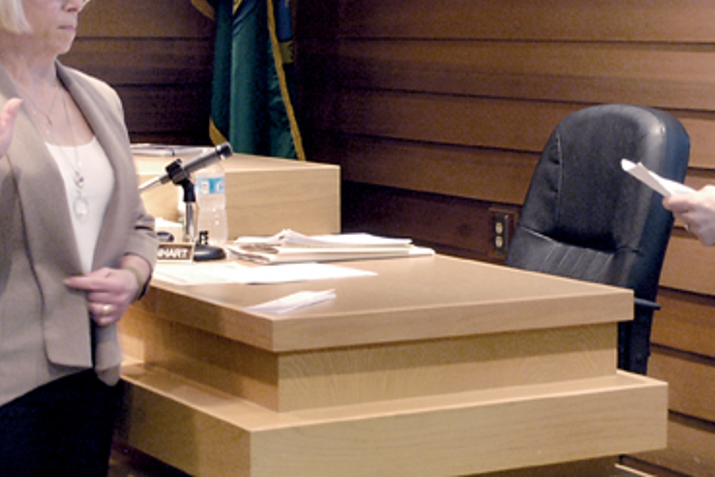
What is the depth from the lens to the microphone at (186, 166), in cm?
250.8
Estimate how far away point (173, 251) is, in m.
2.459
